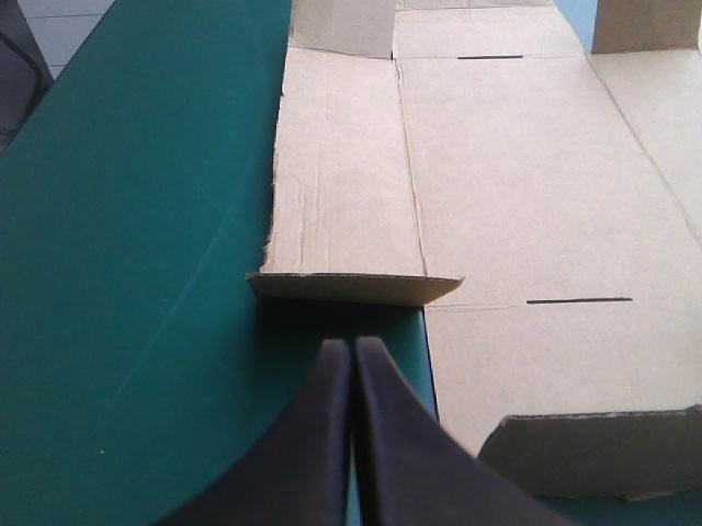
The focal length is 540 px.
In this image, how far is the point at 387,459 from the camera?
7.2cm

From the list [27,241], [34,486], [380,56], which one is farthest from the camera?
[380,56]

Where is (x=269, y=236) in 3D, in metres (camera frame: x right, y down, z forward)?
(-0.051, 0.000, 0.356)

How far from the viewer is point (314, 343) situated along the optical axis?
306 millimetres

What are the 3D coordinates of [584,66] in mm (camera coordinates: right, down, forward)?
(218, -156, 504)

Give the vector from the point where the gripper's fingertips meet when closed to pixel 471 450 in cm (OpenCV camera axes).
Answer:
(6.0, 7.5, 15.0)

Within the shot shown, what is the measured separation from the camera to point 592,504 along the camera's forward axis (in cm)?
25.2

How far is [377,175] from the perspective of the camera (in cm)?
40.0

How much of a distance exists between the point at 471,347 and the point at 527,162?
0.174 m

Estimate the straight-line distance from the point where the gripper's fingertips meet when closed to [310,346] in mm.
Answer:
189

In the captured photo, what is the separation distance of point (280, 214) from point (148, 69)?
0.217 m

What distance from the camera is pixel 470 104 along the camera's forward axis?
46.1cm

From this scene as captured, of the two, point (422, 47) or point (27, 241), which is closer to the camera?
point (27, 241)

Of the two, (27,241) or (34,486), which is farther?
(27,241)

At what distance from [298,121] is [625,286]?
265 mm

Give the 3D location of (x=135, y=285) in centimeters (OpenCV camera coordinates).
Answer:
(-12.7, 3.0, 32.8)

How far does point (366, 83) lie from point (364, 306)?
0.234 metres

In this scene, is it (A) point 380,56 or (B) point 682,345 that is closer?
(B) point 682,345

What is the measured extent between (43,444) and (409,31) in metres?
0.458

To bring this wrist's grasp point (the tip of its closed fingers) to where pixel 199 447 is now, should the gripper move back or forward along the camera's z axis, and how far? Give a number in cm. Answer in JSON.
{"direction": "forward", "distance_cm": 14.7}

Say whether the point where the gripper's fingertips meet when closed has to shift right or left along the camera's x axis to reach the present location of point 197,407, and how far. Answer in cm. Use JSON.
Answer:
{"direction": "left", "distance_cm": 7.8}

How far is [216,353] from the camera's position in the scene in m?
0.300

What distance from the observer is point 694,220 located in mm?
381

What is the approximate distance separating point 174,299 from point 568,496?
23.0 cm

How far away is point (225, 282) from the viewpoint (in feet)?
1.089

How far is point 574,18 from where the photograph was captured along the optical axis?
561 mm

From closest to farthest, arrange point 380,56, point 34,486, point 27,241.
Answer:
point 34,486 < point 27,241 < point 380,56
